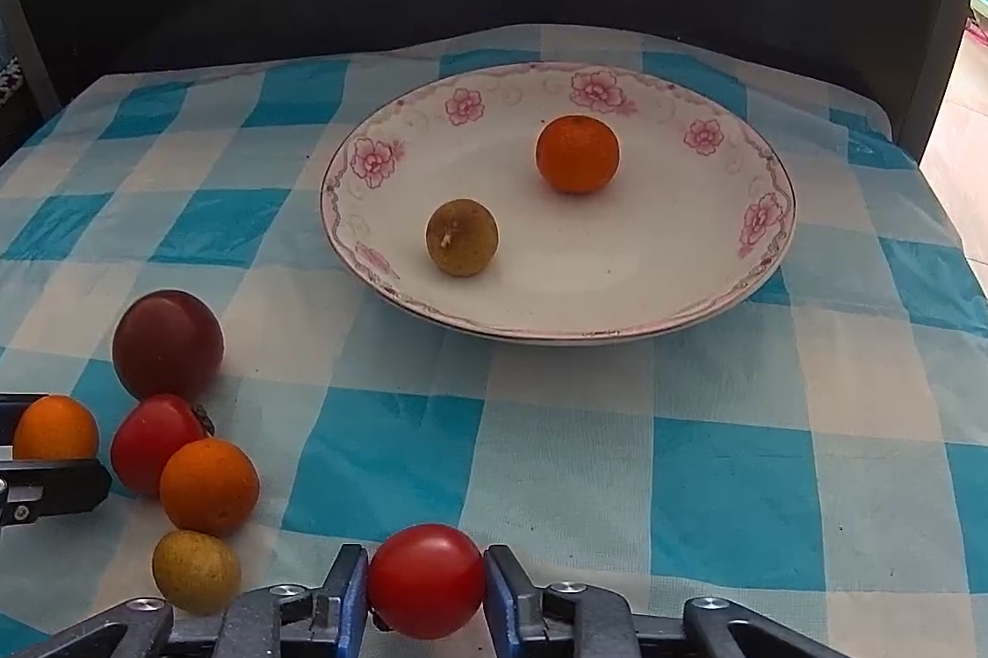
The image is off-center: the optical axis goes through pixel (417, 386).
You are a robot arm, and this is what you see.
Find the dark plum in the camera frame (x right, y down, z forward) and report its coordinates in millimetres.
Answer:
-90, -21, 209
